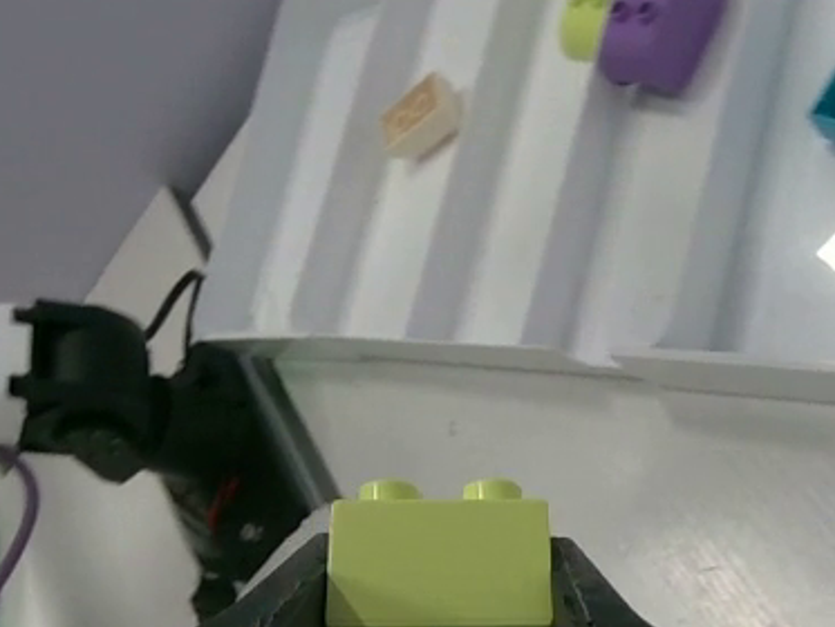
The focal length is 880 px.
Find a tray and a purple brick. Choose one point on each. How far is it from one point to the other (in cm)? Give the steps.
Tray: pixel (690, 242), depth ≈ 36.2 cm
Purple brick: pixel (670, 1), depth ≈ 39.3 cm
Offset in the image plane ≈ 11.7 cm
Depth offset = 39.3 - 36.2 = 3.1 cm
Total distance = √(offset in the image plane² + depth offset²) = √(11.7² + 3.1²) = 12.1 cm
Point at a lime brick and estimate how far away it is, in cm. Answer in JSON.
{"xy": [442, 594], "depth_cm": 12.8}
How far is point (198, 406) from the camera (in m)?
0.545
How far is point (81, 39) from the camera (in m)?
0.663
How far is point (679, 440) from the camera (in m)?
0.384
